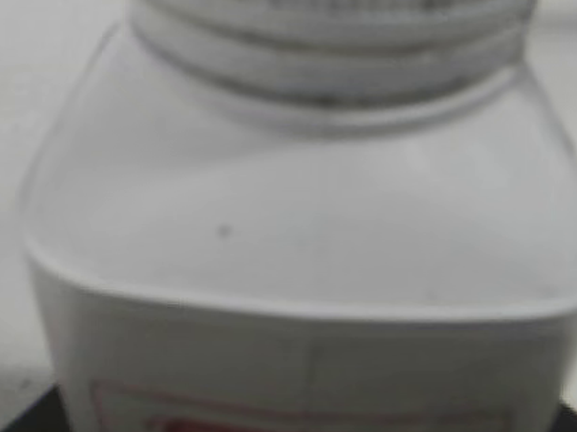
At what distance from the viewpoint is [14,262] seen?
0.585 ft

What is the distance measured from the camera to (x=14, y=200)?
19.6 cm

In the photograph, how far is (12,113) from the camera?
0.743 feet

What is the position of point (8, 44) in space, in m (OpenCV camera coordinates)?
(-0.110, -0.068, 0.259)

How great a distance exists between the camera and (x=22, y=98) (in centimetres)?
23.3

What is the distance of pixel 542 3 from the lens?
0.340 metres

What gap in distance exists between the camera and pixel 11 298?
17.0cm

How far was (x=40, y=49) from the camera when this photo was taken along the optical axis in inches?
10.16

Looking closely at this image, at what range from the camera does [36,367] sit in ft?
0.514

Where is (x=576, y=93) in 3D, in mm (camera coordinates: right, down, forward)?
(118, -51, 277)

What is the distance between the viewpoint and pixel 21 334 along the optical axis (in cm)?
16.3

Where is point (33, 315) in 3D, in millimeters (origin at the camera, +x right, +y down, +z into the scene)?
(-63, 24, 167)
